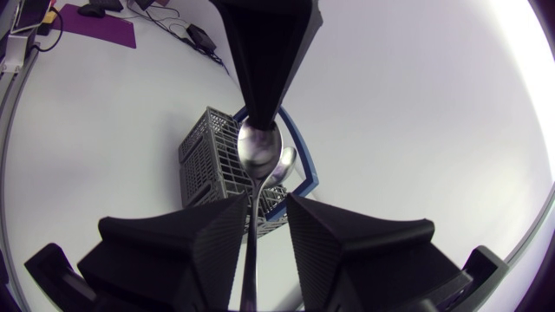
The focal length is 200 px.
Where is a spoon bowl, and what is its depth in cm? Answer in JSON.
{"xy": [258, 145], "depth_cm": 11.9}
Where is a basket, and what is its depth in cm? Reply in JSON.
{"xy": [208, 148], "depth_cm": 30.2}
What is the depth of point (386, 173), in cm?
65.1
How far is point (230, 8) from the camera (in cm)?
7.7
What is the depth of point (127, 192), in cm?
23.8
